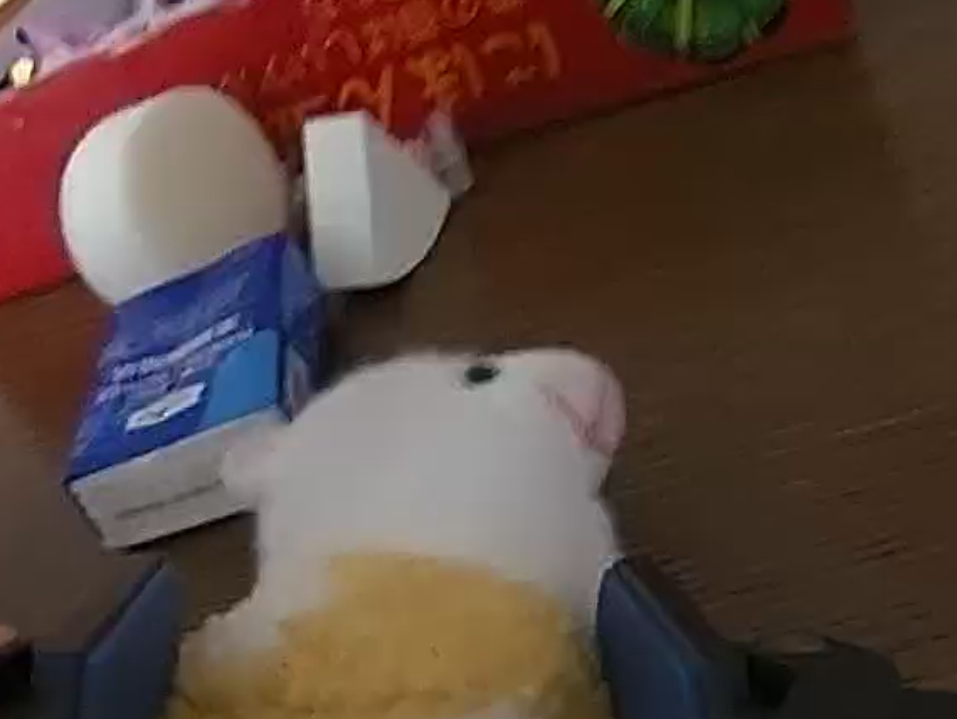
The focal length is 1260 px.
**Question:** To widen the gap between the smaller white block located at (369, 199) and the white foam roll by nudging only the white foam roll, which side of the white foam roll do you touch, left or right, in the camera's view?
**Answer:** right

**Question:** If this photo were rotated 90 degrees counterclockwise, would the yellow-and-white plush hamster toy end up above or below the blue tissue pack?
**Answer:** above

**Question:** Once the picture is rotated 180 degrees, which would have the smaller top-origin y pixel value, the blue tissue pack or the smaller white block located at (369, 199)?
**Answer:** the blue tissue pack

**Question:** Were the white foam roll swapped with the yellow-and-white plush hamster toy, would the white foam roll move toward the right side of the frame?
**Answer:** yes

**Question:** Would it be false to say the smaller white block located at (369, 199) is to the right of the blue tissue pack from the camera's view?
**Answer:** no

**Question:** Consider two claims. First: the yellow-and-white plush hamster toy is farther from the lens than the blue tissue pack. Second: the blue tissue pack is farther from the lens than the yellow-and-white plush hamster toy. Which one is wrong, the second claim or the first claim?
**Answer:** the first claim

